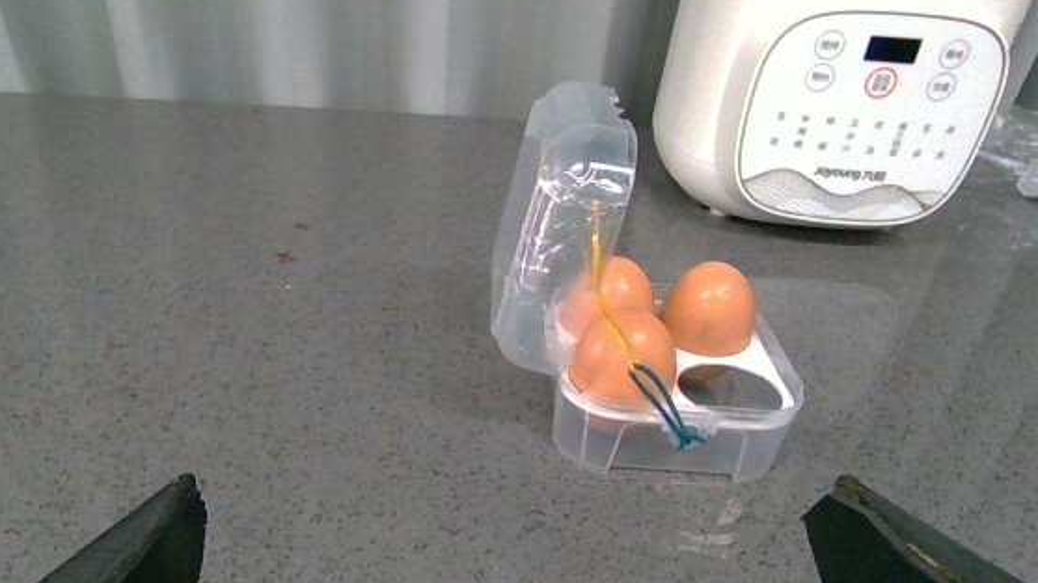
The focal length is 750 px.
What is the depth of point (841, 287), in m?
0.468
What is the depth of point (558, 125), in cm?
26.6
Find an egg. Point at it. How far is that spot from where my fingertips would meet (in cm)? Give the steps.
Where the fingertips would meet: at (506, 503), depth ≈ 10.2 cm
Egg: at (600, 362), depth ≈ 29.4 cm
Ahead = object depth - fingertip depth = 29.4 - 10.2 = 19.2 cm
Right of the fingertips ≈ 5.4 cm
Down from the fingertips ≈ -1.5 cm
Distance = √(ahead² + right² + down²) = √(19.2² + 5.4² + (-1.5)²) = 20.0 cm
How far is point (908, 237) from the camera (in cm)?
54.5
